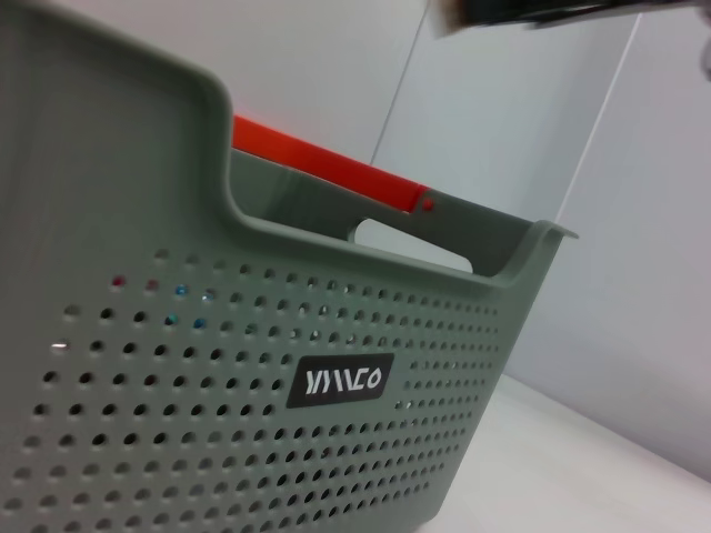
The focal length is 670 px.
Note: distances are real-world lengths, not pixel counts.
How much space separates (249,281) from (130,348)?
4.3cm

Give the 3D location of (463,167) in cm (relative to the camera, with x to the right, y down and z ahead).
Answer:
(12.3, -11.0, 72.0)

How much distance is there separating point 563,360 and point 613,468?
23.2 centimetres

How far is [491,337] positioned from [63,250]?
0.239 meters

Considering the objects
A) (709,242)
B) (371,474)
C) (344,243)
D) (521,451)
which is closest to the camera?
(344,243)

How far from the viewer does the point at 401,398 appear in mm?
312

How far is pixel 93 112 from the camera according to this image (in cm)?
17.1

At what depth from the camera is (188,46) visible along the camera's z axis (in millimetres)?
452

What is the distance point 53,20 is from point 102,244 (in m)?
0.059

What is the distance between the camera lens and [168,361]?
214mm

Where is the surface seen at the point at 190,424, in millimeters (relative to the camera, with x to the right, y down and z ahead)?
(-53, 52, 229)

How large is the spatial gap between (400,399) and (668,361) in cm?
62.5

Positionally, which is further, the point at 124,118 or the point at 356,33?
the point at 356,33

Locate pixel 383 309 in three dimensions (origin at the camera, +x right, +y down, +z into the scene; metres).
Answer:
(0.015, 0.016, 0.276)

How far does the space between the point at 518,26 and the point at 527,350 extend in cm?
42.9

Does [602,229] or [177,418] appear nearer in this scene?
[177,418]

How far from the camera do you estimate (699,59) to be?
82.5cm

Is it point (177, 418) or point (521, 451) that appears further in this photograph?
point (521, 451)

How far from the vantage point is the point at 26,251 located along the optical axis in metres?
0.174

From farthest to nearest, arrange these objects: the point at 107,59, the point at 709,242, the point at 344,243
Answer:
the point at 709,242, the point at 344,243, the point at 107,59

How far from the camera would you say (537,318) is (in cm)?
91.9

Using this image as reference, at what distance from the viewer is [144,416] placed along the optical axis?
0.216 meters

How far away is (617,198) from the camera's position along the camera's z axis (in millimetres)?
869
